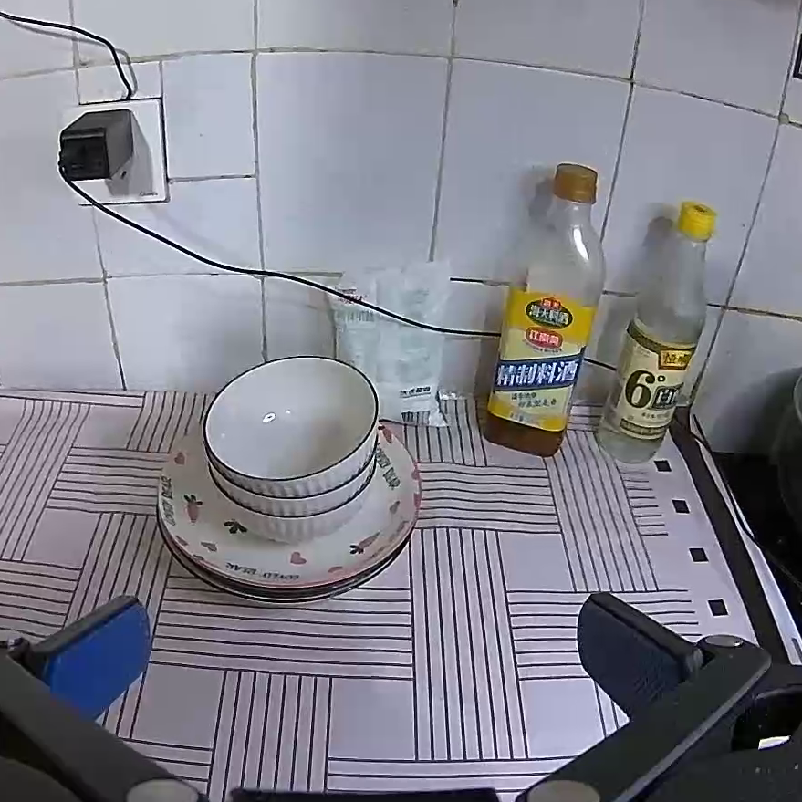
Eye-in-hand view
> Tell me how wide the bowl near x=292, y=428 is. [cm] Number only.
12
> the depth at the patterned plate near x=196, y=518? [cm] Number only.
50
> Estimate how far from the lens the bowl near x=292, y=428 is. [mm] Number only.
484
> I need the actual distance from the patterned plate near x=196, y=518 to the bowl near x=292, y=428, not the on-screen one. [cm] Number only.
10
